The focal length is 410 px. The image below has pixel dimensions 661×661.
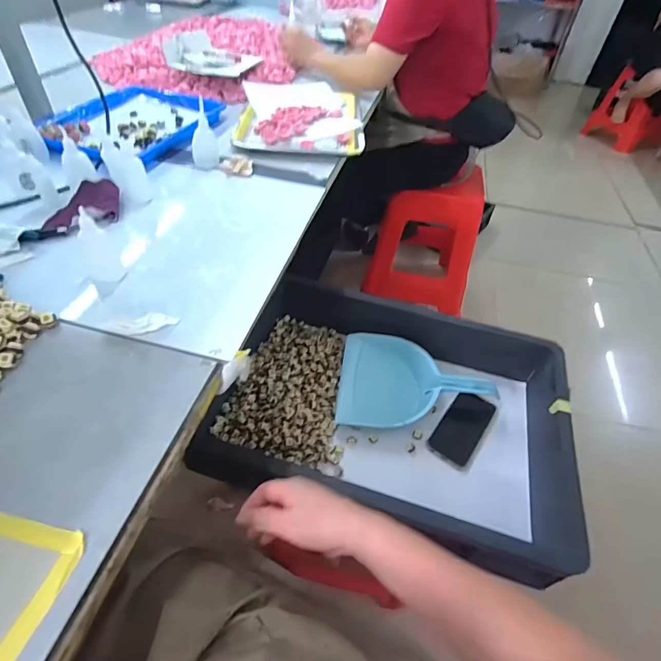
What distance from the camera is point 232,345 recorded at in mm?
450

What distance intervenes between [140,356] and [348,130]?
659 millimetres

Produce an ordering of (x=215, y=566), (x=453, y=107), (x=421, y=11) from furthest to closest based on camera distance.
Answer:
(x=453, y=107)
(x=421, y=11)
(x=215, y=566)

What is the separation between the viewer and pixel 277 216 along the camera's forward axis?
62.3cm

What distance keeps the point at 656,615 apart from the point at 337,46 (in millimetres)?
1856

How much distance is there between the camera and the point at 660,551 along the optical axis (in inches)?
41.67

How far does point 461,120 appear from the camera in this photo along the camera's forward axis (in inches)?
46.27

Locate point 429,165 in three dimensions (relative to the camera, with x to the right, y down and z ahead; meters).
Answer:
(0.307, -0.510, 1.254)

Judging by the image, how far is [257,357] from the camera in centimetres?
78.3

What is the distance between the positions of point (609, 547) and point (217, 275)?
4.241 ft

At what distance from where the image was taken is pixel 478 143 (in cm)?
120.5

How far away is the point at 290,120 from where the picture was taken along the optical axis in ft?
2.782

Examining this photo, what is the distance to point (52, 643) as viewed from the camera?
270 millimetres

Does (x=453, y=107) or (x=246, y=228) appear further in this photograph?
(x=453, y=107)

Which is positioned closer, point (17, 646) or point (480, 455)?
point (17, 646)

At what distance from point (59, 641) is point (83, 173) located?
594 millimetres

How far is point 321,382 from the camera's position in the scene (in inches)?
30.87

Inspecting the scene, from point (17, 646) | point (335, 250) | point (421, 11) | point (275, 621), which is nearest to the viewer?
point (17, 646)

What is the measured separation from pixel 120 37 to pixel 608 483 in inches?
88.72

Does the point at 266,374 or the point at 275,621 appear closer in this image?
the point at 275,621

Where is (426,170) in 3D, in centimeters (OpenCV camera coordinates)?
(30.1, -50.0, 126.7)

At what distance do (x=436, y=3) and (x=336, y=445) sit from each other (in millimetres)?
960

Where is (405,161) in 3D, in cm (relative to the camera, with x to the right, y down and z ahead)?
(23.2, -52.1, 125.2)
